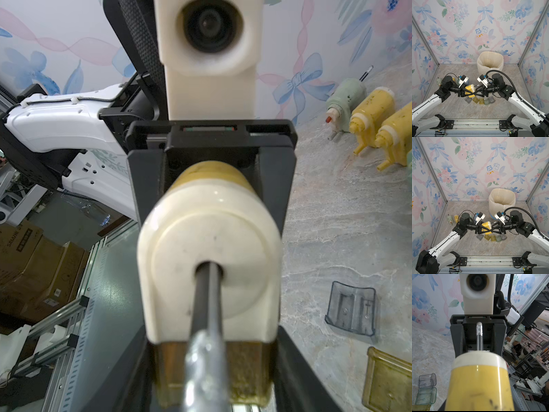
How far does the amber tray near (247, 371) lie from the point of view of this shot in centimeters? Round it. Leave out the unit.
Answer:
8
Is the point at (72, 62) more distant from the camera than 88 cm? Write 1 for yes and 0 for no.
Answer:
0
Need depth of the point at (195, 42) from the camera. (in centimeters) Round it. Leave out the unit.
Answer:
8
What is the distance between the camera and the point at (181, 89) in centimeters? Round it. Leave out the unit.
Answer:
11
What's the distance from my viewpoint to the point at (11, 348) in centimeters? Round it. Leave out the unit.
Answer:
74
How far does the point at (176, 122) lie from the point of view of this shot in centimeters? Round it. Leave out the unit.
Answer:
13
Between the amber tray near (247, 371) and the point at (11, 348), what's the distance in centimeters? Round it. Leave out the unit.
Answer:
97
